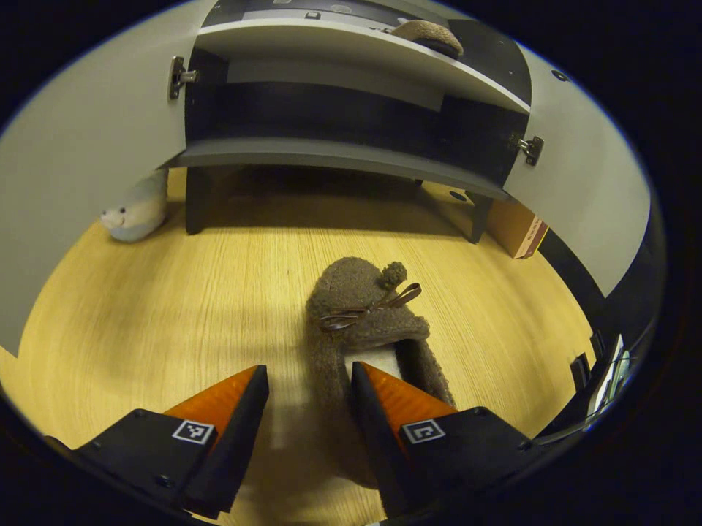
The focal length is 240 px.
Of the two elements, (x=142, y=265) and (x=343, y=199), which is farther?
(x=343, y=199)

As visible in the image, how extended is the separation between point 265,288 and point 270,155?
0.524 feet

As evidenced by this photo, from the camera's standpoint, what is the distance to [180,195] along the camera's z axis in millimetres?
329

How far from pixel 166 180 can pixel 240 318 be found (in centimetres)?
24.0

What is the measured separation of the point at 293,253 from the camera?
28.4 cm

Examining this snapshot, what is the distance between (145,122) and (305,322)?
25.4cm

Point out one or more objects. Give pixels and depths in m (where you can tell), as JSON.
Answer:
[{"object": "wooden floor", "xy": [172, 315], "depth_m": 0.177}, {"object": "bow", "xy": [370, 312]}, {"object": "small grey plush toy", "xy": [134, 212], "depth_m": 0.198}, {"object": "cardboard box", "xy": [518, 230]}, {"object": "shelf", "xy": [417, 57]}]

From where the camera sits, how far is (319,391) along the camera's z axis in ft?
0.548

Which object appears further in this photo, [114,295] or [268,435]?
[114,295]

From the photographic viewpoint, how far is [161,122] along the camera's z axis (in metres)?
0.117

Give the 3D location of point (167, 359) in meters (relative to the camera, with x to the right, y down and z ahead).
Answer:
(-0.159, 0.101, 0.143)

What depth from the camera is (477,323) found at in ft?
0.879

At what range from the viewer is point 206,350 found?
16.6cm

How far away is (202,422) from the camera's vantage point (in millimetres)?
63

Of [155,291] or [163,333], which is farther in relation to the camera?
[155,291]

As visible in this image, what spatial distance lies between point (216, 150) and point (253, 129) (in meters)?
0.120

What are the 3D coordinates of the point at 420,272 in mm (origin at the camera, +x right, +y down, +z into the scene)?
(98, 14, 315)

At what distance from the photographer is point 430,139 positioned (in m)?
0.481
